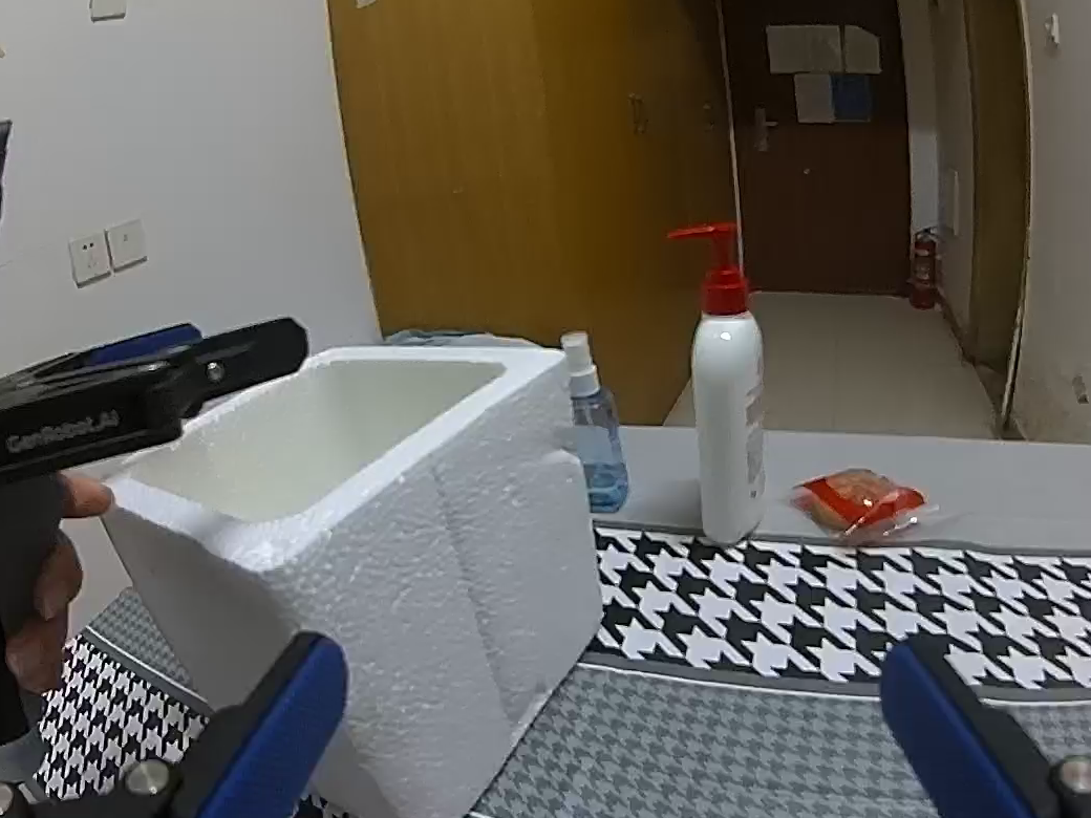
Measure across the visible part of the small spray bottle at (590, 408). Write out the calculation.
Physical size ≈ 13.4 cm
Endpoints: (576, 332), (609, 513)
Size in the image = sqrt((609 - 576)^2 + (513 - 332)^2) = 184 px
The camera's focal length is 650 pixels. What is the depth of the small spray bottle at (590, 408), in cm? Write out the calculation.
Depth = focal length * physical size / size in the image = 650 * 13.4 / 184 = 47.3 cm
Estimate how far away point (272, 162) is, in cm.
123.5
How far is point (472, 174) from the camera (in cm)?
140.5
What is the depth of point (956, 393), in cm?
229.4
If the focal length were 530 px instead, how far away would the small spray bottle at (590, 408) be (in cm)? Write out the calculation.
Depth = focal length * physical size / size in the image = 530 * 13.4 / 184 = 38.6 cm
